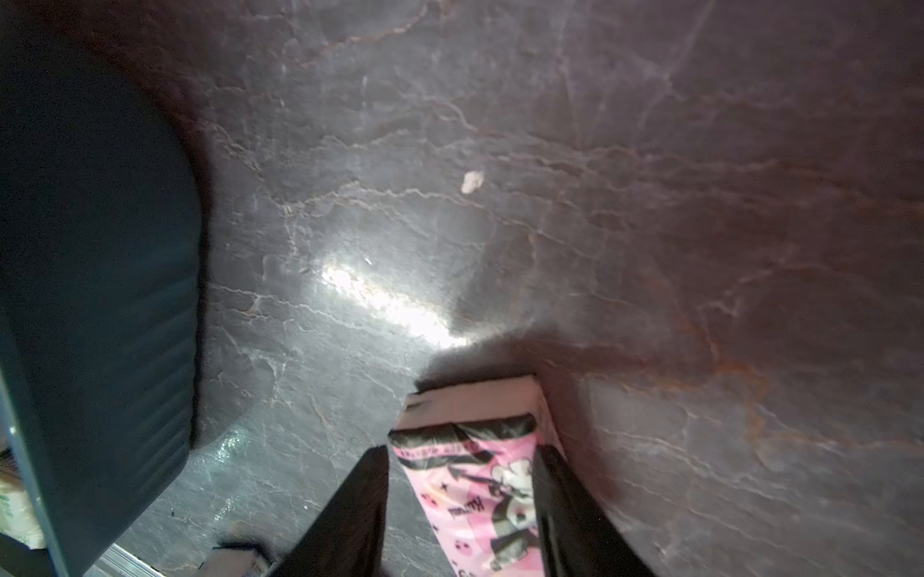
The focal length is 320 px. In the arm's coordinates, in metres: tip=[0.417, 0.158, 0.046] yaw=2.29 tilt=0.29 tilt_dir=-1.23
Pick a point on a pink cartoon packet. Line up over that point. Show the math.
Pink cartoon packet: pixel (467, 435)
Going straight down, the gripper lands at: (465, 441)
Offset right in the picture ≈ 0.001 m
Offset up in the picture ≈ 0.001 m
Picture right, in the arm's axes = (cos(yaw), sin(yaw)) = (cos(2.29), sin(2.29)) = (-0.659, 0.752)
Picture up, in the arm's axes = (-sin(yaw), cos(yaw)) = (-0.752, -0.659)
Move = offset right × picture right + offset up × picture up = 0.001 × (-0.659, 0.752) + 0.001 × (-0.752, -0.659) = (-0.001, 0.000) m
Target = tip + move = (0.417, 0.158) + (-0.001, 0.000) = (0.416, 0.158) m
Length of the move = √((-0.001)² + 0.000²) = 0.001 m
Lined up before the move (within 0.02 m)? 0.001 < 0.02, so yes
